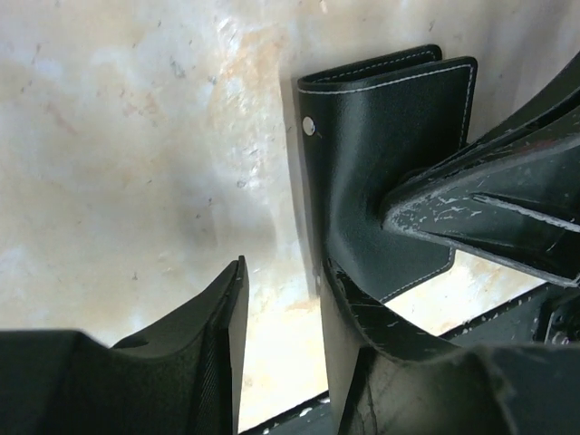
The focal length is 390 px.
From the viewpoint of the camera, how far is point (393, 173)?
167 mm

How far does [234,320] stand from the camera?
100 mm

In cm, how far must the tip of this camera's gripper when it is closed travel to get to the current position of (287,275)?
3.1

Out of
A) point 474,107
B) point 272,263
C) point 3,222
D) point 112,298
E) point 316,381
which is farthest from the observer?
point 316,381

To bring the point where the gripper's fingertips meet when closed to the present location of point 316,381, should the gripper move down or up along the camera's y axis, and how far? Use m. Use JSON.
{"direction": "down", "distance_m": 0.071}

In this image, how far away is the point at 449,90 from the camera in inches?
6.33

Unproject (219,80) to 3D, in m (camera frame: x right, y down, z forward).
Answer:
(-0.024, -0.047, 0.134)

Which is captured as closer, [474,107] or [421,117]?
[421,117]

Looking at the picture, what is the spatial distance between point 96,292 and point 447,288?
0.194 metres

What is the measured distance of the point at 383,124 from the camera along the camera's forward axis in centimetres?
15.3

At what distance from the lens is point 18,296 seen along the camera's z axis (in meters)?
0.129

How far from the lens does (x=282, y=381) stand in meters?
0.203

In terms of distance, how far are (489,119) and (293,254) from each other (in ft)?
0.409

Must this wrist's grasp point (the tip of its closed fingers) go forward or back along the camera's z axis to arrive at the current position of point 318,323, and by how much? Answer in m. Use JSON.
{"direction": "forward", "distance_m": 0.050}

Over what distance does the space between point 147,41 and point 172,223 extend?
0.203 ft

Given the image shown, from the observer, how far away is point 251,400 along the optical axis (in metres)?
0.198

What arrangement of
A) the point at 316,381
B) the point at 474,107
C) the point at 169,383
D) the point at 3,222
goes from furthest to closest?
the point at 316,381 > the point at 474,107 > the point at 3,222 > the point at 169,383

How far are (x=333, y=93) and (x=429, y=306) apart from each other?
0.156 metres

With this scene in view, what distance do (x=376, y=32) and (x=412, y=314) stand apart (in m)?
0.158

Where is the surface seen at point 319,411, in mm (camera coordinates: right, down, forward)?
(17, 111, 223)

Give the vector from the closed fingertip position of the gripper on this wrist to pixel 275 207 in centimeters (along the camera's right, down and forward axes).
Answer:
(-0.3, -2.3, 1.4)

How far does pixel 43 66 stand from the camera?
110 millimetres

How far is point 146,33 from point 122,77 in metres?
0.015

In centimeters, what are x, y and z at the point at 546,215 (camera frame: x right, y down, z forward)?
(9.7, -0.1, 14.9)

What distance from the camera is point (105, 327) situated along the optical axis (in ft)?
0.482

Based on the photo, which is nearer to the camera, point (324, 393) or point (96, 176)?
point (96, 176)

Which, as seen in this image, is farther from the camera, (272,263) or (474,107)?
(474,107)
